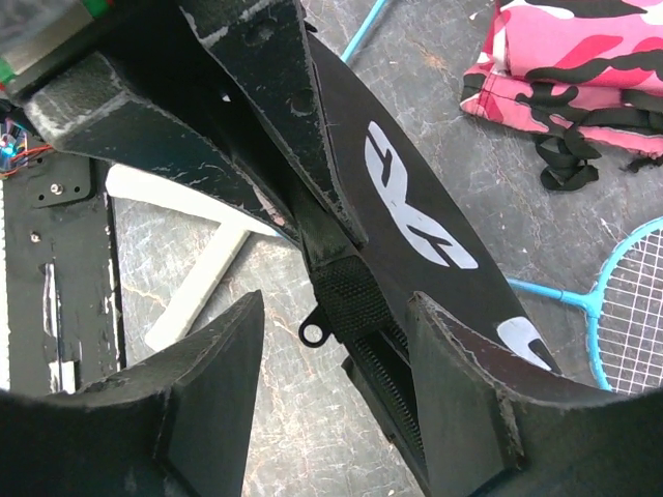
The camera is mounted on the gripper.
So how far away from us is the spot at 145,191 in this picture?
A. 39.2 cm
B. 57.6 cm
A. 39.2 cm
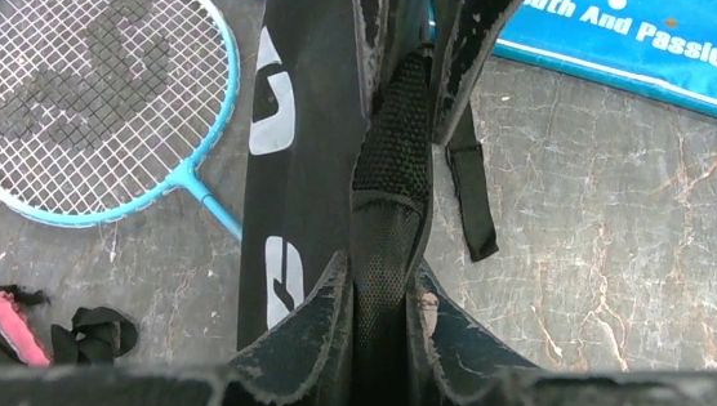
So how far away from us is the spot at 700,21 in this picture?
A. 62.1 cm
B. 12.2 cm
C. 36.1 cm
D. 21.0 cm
C. 36.1 cm
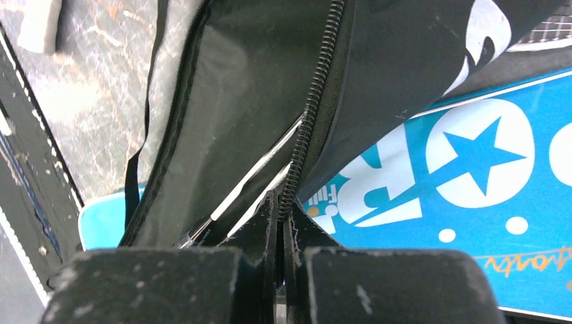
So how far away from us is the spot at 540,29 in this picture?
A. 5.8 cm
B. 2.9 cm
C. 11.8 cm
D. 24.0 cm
D. 24.0 cm
